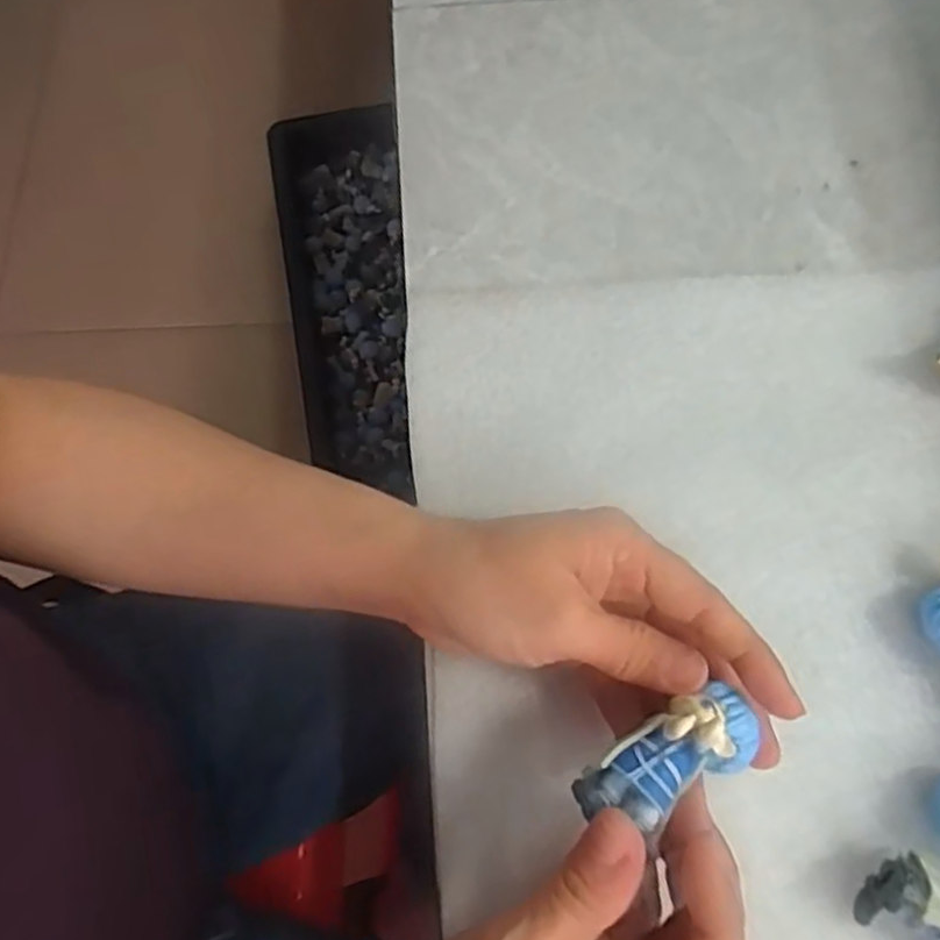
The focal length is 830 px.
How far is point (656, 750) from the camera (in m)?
0.240
